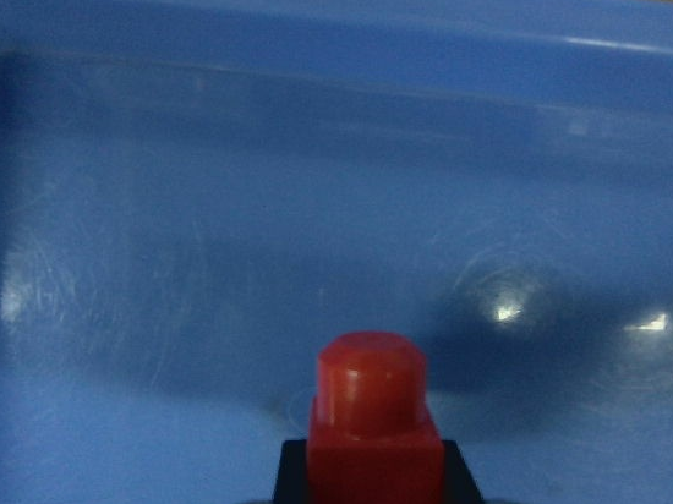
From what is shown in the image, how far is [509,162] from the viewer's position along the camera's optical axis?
18.5cm

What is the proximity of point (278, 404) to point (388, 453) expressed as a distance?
6.7cm

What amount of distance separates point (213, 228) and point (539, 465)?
0.458 feet

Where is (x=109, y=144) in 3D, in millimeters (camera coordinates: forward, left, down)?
(182, 73, -34)

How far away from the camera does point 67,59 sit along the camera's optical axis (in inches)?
6.98

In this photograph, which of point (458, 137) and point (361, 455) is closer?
point (361, 455)

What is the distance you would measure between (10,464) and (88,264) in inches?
2.98

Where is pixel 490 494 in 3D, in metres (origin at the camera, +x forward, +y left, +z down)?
(0.199, -0.054, 0.086)

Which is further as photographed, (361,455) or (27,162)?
(27,162)

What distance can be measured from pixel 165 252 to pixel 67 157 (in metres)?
0.043

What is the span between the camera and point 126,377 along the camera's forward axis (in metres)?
0.191

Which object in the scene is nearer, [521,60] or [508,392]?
[521,60]

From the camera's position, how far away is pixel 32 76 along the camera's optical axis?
178 millimetres

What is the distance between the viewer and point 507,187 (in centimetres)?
18.6

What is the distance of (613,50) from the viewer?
0.151m

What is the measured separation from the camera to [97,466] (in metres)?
0.194

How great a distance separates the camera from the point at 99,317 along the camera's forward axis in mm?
188

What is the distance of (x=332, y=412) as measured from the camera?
0.460ft

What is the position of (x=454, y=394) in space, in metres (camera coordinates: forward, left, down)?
(0.194, -0.041, 0.049)

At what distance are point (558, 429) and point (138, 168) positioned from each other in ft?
0.549

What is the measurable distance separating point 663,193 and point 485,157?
6.1 cm

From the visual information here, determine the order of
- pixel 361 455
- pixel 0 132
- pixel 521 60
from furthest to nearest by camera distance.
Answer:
1. pixel 0 132
2. pixel 521 60
3. pixel 361 455

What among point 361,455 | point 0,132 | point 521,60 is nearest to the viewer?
point 361,455
